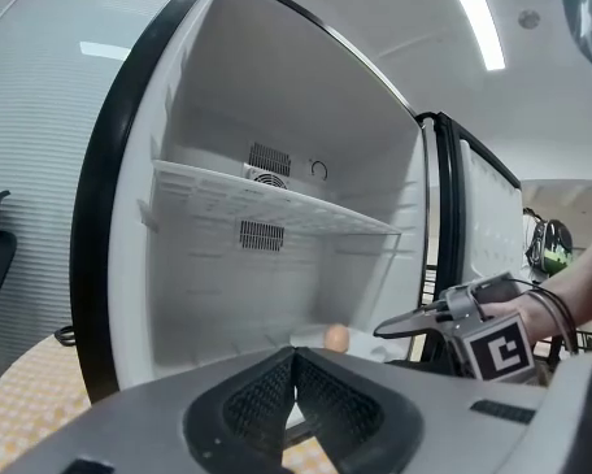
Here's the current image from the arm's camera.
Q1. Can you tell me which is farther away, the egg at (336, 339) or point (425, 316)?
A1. egg at (336, 339)

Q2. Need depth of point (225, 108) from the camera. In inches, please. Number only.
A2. 11.1

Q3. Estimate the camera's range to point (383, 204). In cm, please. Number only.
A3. 35.5

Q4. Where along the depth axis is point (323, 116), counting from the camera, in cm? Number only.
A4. 31.0

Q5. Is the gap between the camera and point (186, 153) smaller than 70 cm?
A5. yes

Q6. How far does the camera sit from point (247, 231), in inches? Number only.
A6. 13.3

